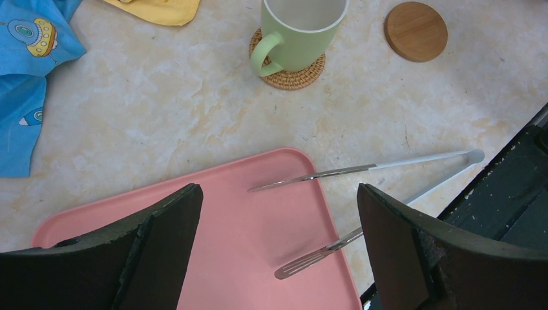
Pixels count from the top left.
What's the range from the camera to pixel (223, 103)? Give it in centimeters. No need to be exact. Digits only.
34
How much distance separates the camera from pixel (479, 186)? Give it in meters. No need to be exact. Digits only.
0.35
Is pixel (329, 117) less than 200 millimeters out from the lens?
no
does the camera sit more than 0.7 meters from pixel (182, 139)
no
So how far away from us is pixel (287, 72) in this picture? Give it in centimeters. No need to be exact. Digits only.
35
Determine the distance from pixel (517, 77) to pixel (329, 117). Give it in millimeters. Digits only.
285
